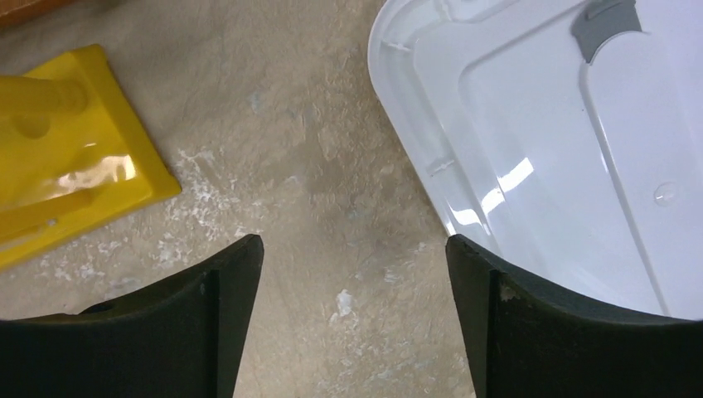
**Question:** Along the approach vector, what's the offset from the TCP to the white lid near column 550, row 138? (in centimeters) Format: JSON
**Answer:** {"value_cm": 5.5}

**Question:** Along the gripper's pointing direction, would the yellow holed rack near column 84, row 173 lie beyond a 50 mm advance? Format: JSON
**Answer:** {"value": false}

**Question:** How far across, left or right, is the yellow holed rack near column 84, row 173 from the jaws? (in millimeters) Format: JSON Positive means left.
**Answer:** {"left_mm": 130}

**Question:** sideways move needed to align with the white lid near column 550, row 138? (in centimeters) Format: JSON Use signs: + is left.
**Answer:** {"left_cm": -9.7}

